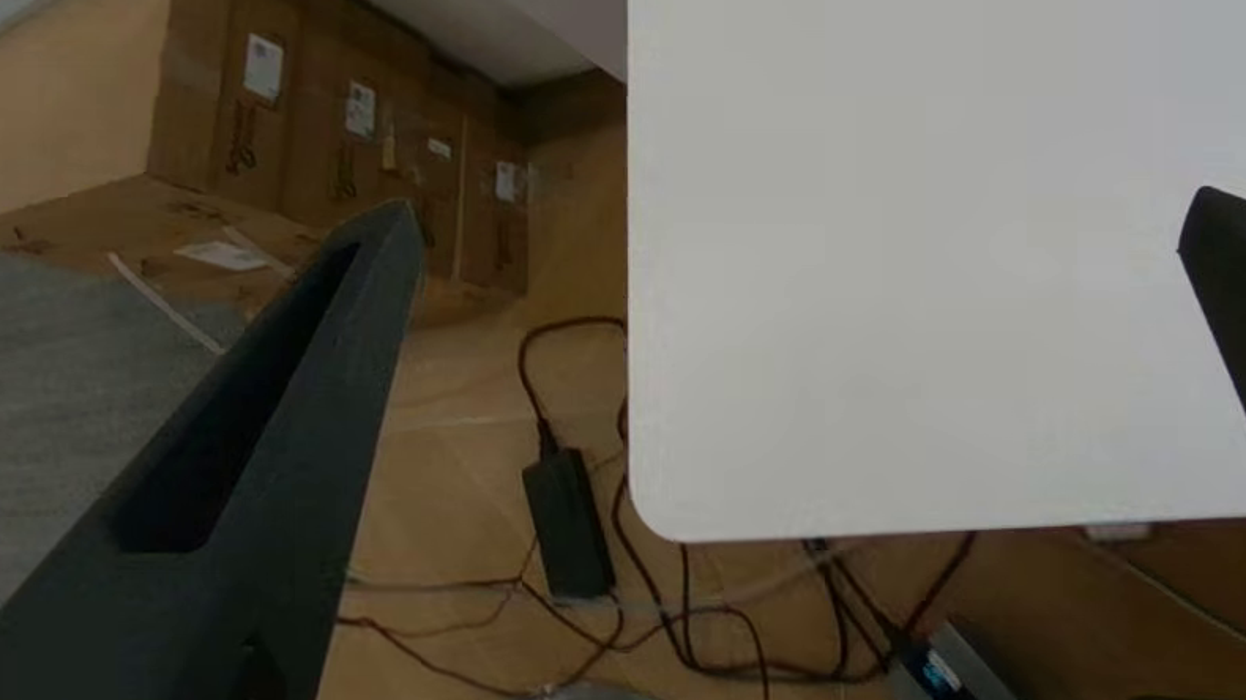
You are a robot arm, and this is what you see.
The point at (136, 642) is 35.4 cm above the table.
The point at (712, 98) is 0.0 cm above the table.
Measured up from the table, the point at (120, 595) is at 35.3 cm.
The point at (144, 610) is 35.3 cm above the table.
